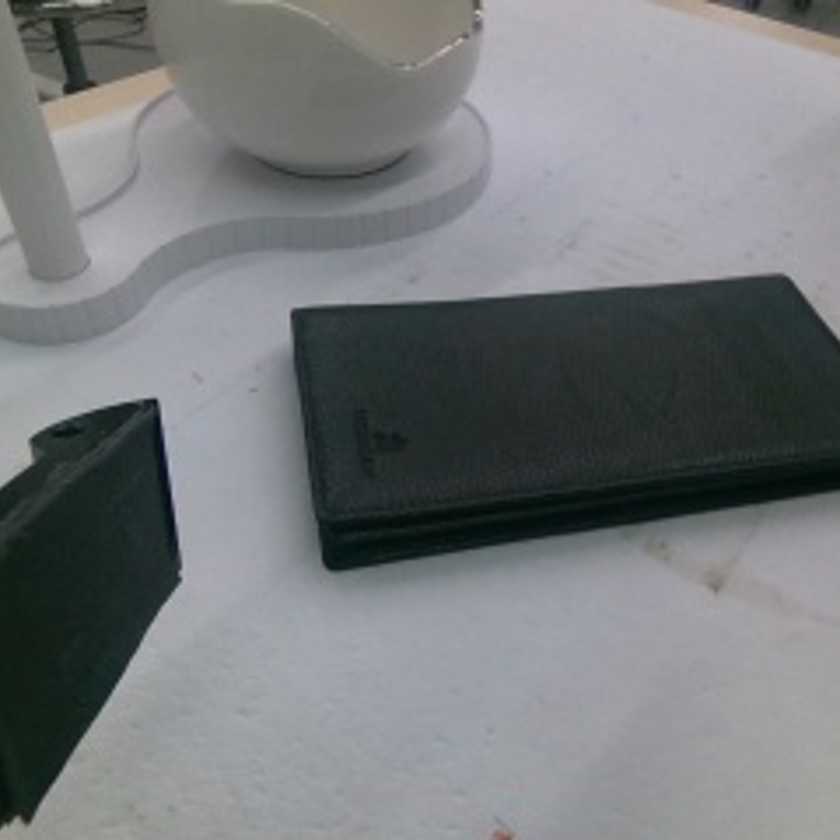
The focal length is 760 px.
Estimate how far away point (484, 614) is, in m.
0.200
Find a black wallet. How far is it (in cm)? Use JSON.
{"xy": [533, 414], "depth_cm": 22.7}
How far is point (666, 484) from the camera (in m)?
0.217
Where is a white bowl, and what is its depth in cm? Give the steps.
Location: (323, 82)
Edge pixels: (176, 87), (467, 87)
Span in pixels = 467 - 176 = 291 px
True span ≈ 11.5 cm
Depth = focal length · true span / span in pixels = 760 · 11.5 / 291 = 30.0 cm
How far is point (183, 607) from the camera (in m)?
0.194
